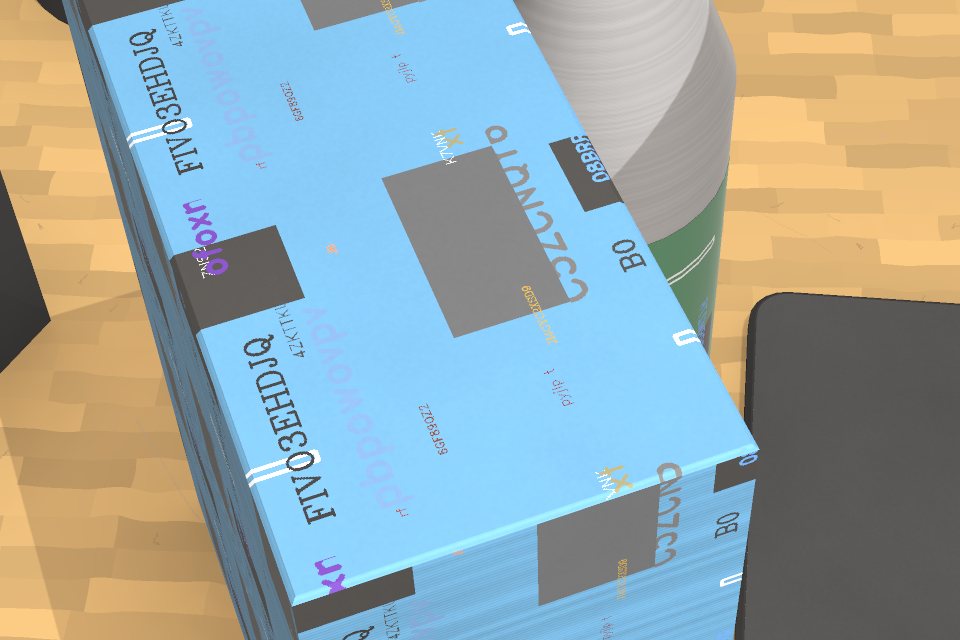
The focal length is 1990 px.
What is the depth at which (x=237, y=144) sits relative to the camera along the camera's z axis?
286 mm

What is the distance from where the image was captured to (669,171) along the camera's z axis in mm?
391

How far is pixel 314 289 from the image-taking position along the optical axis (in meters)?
0.27

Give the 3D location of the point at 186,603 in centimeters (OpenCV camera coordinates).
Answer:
(-7.2, 7.0, 49.1)

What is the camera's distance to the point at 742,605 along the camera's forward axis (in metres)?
0.48

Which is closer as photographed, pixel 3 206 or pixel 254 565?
pixel 254 565

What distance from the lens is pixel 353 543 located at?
0.804 feet

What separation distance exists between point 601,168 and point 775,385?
0.24m

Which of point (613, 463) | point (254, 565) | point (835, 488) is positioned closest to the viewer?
point (613, 463)

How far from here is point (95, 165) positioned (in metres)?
0.58

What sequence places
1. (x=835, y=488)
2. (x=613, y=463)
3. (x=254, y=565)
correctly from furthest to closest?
(x=835, y=488)
(x=254, y=565)
(x=613, y=463)

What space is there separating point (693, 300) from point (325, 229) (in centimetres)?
17.2

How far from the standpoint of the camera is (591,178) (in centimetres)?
28.0

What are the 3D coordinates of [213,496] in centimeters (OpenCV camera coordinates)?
(-5.2, 3.5, 39.0)

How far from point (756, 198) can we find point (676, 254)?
15.5cm

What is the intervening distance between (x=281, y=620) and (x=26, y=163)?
1.095ft

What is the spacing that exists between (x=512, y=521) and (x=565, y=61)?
148mm

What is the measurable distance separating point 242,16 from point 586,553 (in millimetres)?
101

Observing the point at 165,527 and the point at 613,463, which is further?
the point at 165,527

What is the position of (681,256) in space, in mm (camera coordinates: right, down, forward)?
(42, -13, 416)

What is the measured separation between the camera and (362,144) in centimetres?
28.5

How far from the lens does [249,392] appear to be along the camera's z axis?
26.0 centimetres

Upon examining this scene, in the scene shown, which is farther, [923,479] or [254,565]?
[923,479]
